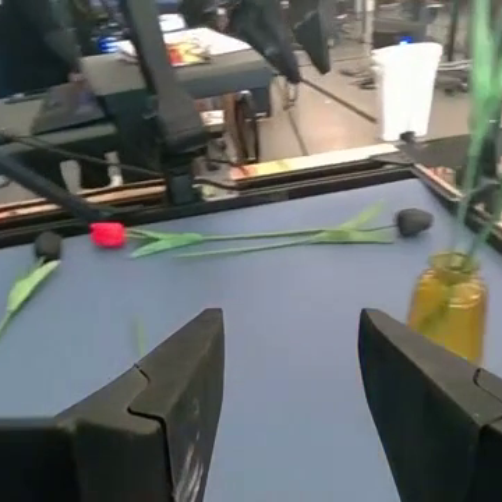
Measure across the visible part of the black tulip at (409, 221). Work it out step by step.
Actual size: about 4.5 cm
Endpoints: (398, 227), (429, 212)
Size in pixels = sqrt((429 - 398)^2 + (227 - 212)^2) = 34 px
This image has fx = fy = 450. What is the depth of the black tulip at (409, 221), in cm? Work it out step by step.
Distance from the camera = focal length * actual size / size in pixels = 450 * 4.5 / 34 = 59.6 cm
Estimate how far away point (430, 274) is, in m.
0.361
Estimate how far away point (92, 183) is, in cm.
92.7
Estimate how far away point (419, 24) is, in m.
4.232
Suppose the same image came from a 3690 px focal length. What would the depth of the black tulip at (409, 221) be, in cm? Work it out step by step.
Distance from the camera = focal length * actual size / size in pixels = 3690 * 4.5 / 34 = 488.4 cm
